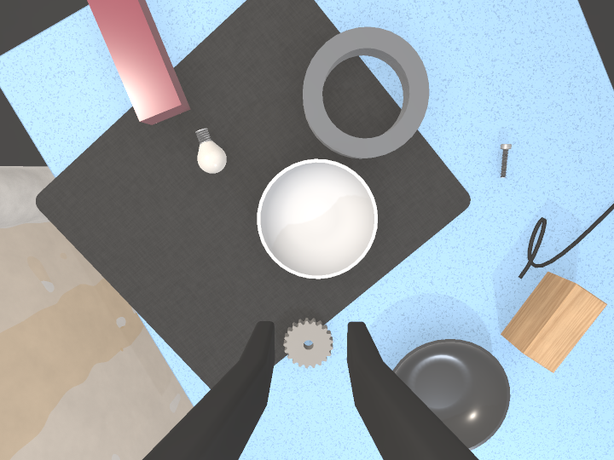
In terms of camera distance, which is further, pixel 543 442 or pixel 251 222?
pixel 543 442

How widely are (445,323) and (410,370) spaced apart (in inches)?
2.33

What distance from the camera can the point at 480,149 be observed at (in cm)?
39.6

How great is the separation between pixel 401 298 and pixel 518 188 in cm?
15.5

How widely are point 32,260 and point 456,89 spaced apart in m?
0.768

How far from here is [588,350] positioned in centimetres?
42.6

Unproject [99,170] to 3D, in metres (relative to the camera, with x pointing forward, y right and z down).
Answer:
(0.396, -0.197, -0.056)

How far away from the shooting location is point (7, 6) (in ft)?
3.805

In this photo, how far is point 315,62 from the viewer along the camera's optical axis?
359 millimetres

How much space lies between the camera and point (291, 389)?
1.416 feet

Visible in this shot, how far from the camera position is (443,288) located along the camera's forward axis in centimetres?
41.6

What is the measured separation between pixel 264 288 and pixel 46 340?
0.511 metres

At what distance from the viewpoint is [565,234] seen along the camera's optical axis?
40.8 cm

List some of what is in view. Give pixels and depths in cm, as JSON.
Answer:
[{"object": "gear", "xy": [312, 350], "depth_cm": 41.2}, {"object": "bolt", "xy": [505, 158], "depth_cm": 39.1}, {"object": "block", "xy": [140, 59], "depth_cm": 35.4}, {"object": "bowl", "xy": [317, 218], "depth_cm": 39.9}, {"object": "bulb", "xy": [210, 153], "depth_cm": 36.9}]

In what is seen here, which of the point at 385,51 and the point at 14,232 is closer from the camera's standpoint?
the point at 385,51

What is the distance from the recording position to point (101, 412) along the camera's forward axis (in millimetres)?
742

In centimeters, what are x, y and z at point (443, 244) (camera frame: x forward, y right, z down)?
(41.0, 13.3, 1.4)
